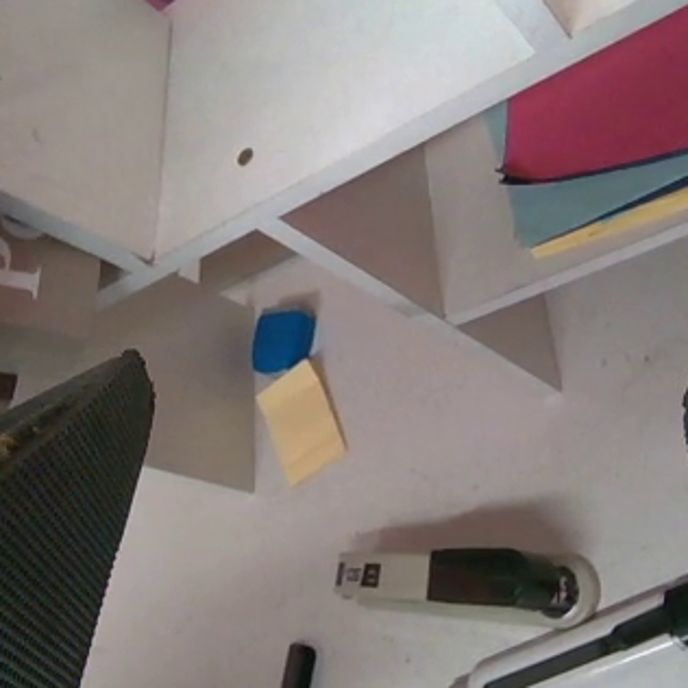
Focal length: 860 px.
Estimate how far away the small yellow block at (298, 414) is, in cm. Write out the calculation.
Physical span ≈ 7.4 cm
Opposite edges: (283, 375), (319, 469)
Span in the image = sqrt((319 - 283)^2 + (469 - 375)^2) = 101 px
Depth = focal length * physical span / span in the image = 860 * 7.4 / 101 = 63.0 cm
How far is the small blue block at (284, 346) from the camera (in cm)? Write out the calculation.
Physical span ≈ 4.5 cm
Opposite edges: (284, 310), (284, 371)
Span in the image = 371 - 310 = 61 px
Depth = focal length * physical span / span in the image = 860 * 4.5 / 61 = 63.4 cm
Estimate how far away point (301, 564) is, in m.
0.561
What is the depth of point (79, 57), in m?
0.346
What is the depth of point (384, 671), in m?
0.496
